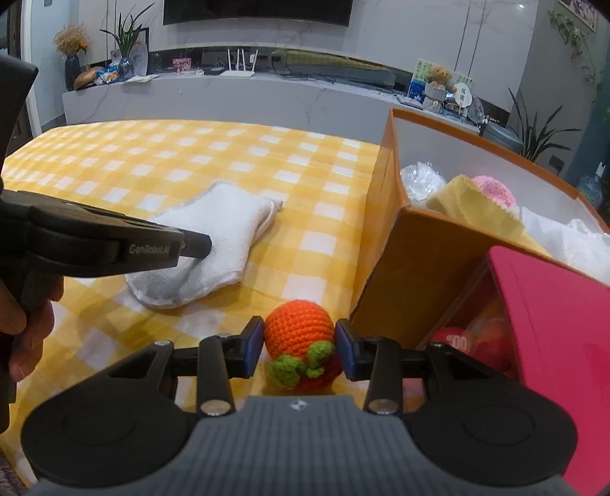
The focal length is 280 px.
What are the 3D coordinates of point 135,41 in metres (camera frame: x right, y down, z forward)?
(-1.225, -1.586, 1.367)

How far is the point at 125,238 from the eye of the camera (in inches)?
3.99

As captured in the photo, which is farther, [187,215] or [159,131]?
[159,131]

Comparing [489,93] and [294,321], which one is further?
[489,93]

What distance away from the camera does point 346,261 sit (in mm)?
256

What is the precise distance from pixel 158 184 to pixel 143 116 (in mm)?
1824

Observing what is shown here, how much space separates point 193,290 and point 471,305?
0.579 feet

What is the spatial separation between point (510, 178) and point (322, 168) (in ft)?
0.82

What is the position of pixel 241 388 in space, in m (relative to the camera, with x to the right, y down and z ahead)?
(-0.038, 0.081, 0.163)

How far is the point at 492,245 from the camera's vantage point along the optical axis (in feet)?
0.37

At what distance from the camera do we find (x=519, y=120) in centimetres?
133.3

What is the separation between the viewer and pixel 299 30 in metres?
1.32

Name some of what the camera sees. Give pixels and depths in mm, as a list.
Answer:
- crocheted orange (297, 334): 132 mm
- white towel (214, 244): 208 mm

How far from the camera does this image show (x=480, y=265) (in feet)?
0.39

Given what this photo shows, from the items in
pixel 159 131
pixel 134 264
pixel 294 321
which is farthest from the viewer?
pixel 159 131

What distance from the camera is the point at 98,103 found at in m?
1.52

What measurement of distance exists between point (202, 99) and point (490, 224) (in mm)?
1796

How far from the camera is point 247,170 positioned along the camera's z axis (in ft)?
1.15
